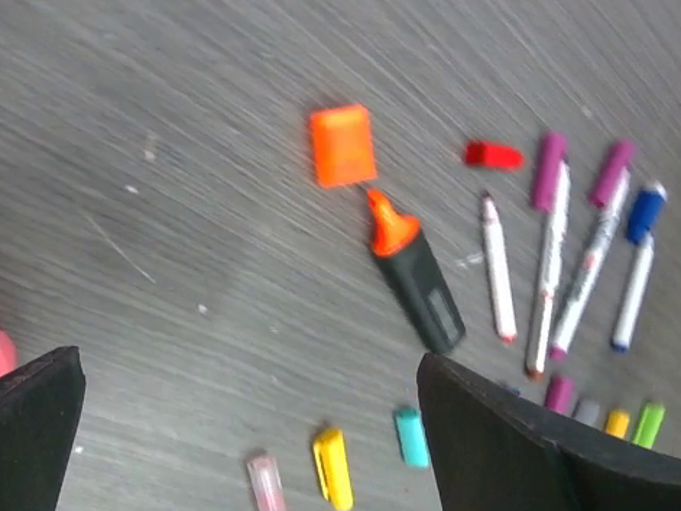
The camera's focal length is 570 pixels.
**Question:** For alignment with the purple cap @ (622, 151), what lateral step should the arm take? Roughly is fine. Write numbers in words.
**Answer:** right by two hundred twenty-six millimetres

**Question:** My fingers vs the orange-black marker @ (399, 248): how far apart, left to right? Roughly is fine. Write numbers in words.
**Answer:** right by sixty-seven millimetres

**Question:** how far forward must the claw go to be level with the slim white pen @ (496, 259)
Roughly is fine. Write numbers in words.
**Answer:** one hundred thirty millimetres

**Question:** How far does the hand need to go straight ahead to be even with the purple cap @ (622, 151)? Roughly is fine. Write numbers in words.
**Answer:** two hundred eight millimetres

